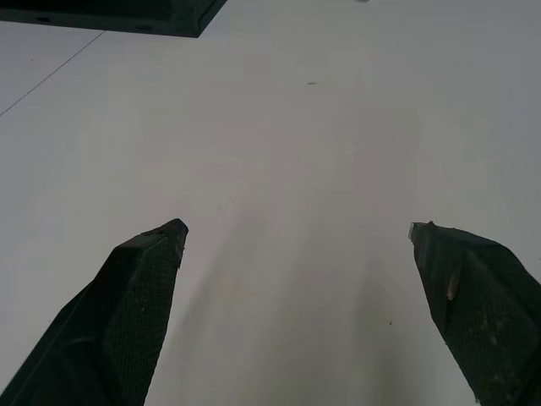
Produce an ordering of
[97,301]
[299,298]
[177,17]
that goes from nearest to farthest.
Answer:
1. [97,301]
2. [299,298]
3. [177,17]

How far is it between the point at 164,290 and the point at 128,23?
1.009 ft

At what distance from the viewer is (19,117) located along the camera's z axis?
0.26m

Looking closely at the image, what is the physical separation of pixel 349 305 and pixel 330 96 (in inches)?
5.75

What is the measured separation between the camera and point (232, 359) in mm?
135

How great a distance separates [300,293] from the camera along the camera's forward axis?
0.495 feet

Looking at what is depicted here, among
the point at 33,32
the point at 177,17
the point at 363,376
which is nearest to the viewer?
the point at 363,376

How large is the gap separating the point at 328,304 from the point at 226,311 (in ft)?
0.15

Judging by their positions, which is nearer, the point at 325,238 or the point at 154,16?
the point at 325,238

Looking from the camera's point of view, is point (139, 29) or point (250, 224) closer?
point (250, 224)

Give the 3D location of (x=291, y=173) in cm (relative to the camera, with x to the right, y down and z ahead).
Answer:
(1.2, -1.8, 19.4)

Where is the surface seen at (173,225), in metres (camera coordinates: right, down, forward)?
(-0.028, 0.006, 0.096)

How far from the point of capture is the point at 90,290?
0.06m

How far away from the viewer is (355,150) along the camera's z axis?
0.20m

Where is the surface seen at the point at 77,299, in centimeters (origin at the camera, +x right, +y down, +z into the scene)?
(-3.7, 1.8, 6.3)

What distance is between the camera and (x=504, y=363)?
0.06 meters

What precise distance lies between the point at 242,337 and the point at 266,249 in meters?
0.04

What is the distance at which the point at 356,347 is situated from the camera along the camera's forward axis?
12.9 centimetres

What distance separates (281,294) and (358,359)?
0.141 ft

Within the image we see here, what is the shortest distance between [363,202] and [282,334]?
80 mm

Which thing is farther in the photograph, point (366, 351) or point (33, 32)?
point (33, 32)

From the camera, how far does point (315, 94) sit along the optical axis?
0.23 metres

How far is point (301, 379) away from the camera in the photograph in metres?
0.13
